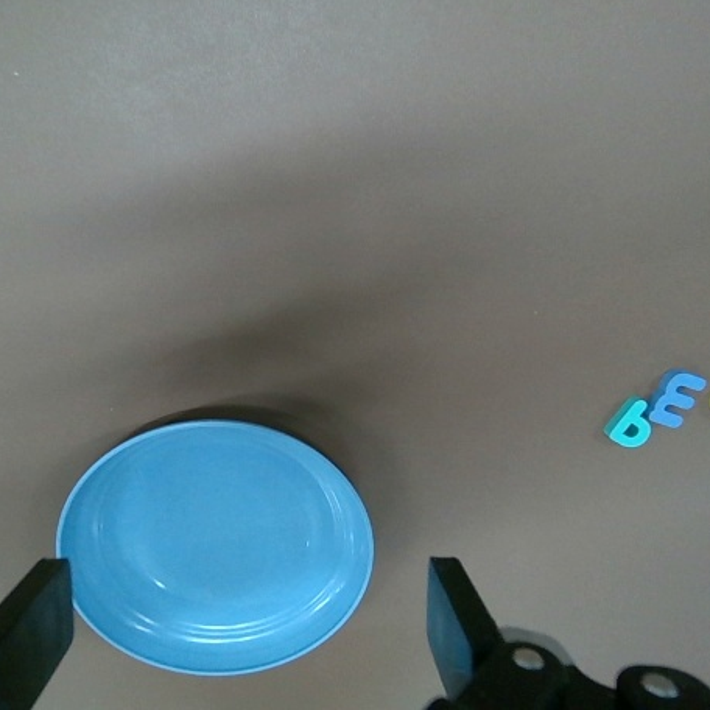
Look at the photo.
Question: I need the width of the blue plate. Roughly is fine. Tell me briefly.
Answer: In reality, the blue plate is 19 centimeters wide.

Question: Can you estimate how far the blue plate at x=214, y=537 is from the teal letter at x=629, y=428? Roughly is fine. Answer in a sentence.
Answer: A straight line from the teal letter at x=629, y=428 to the blue plate at x=214, y=537 would be 28 centimeters long.

